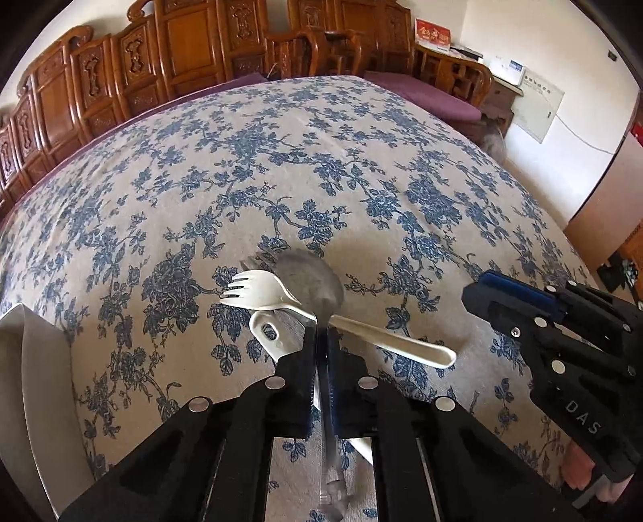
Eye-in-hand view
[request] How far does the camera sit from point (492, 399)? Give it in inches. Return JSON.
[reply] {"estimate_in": 4.5}
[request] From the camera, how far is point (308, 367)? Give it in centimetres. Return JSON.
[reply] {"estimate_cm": 8.9}
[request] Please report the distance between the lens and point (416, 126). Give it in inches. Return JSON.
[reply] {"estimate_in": 11.8}
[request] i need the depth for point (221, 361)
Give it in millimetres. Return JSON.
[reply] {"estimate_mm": 125}
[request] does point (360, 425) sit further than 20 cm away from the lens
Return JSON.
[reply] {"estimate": false}
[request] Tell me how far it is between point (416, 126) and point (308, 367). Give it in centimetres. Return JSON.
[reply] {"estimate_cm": 36.1}
